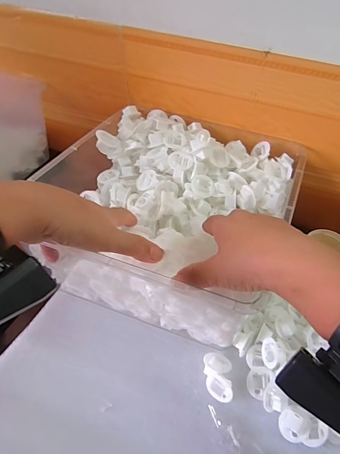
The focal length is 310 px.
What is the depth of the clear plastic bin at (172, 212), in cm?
43.6
